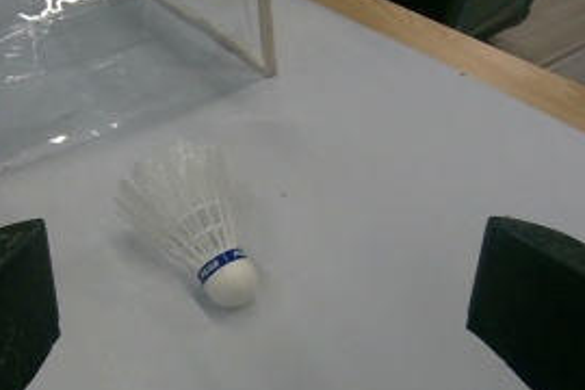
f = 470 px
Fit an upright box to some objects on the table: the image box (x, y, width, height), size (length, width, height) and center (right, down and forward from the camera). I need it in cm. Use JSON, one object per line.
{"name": "white shuttlecock", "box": [117, 143, 141, 165], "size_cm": [7.2, 5.6, 5.1], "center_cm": [-4.6, 2.1, 22.7]}

